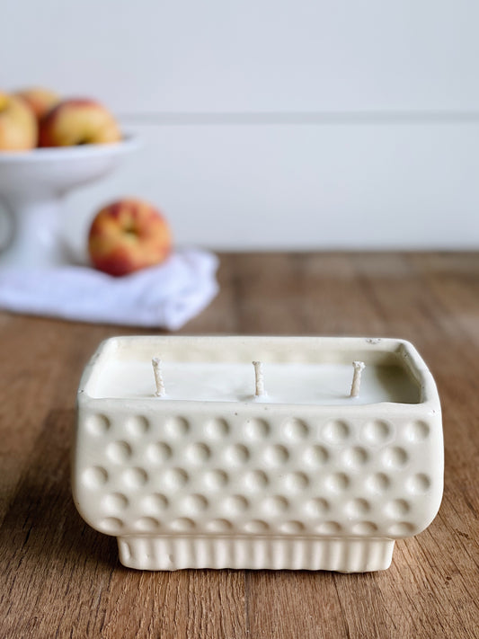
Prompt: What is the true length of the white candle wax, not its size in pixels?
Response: around 14.3 cm

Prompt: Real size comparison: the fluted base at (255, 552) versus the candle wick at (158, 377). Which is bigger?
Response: I'd go with the fluted base.

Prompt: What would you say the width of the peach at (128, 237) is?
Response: Approximately 7.2 cm.

